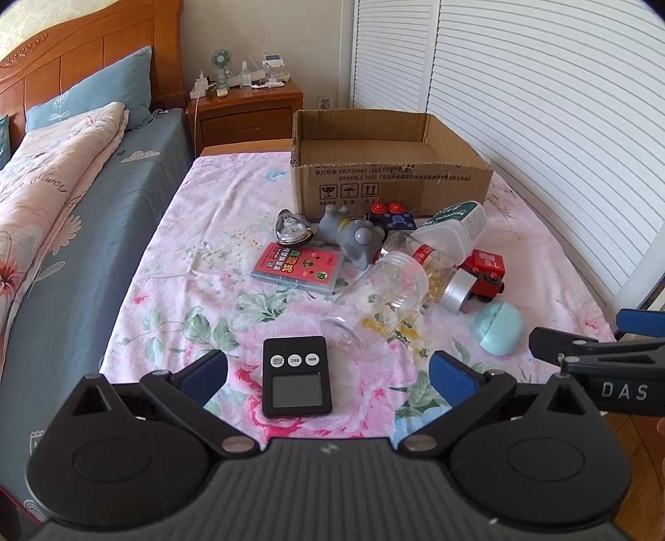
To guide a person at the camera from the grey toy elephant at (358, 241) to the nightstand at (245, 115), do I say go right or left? left
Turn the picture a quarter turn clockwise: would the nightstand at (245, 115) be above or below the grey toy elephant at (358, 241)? above
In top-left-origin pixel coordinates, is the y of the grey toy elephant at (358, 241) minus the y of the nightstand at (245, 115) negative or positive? positive
